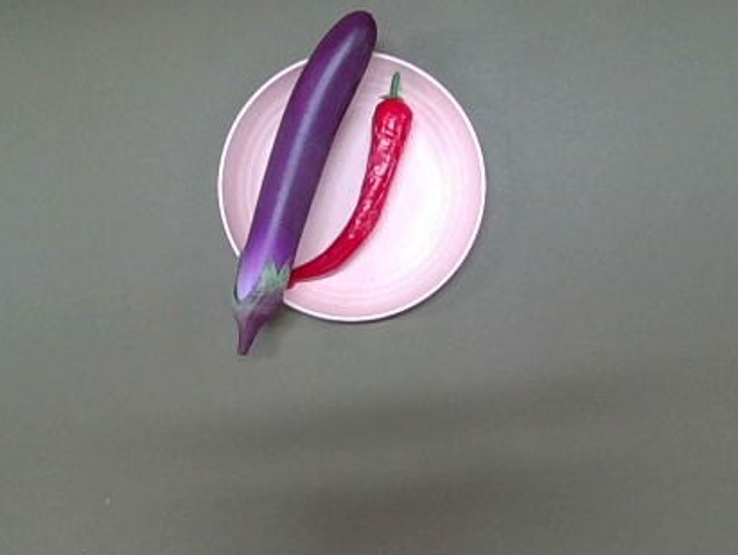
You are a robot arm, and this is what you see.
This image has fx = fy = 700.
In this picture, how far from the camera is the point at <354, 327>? 21.3 in.
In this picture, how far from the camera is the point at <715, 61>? 20.7 in.
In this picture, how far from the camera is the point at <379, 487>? 21.3 in.
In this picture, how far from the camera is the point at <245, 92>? 21.4 in.
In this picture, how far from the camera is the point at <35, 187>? 21.8 in.
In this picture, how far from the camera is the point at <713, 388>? 20.8 in.
